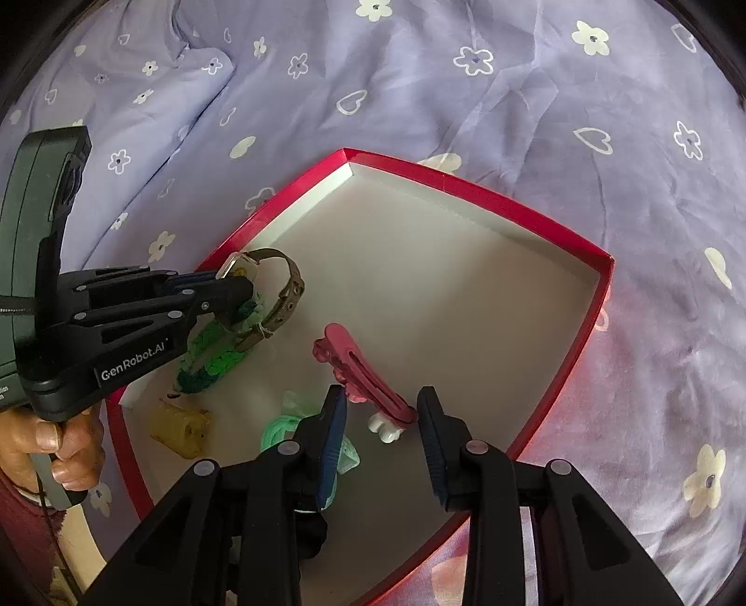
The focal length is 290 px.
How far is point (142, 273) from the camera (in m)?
0.13
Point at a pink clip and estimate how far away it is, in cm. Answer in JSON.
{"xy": [355, 368], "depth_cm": 12.3}
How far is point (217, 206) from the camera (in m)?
0.23
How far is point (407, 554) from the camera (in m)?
0.09
